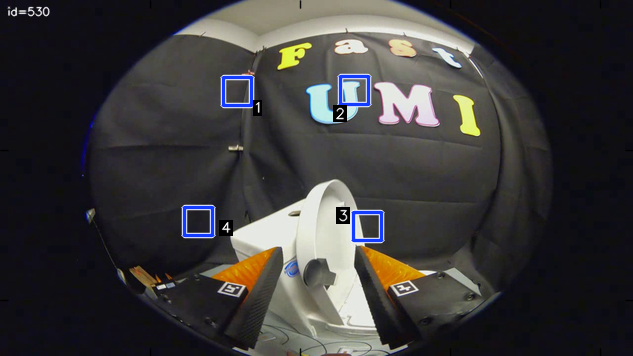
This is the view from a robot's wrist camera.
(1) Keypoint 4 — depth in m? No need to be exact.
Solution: 0.74 meters
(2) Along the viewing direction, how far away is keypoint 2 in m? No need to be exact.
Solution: 0.80 meters
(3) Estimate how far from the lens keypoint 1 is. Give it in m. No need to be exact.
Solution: 0.90 meters
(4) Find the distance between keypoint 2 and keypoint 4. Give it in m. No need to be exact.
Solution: 1.29 meters
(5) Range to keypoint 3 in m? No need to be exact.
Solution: 0.93 meters
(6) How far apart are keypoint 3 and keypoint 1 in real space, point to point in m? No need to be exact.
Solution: 1.42 meters
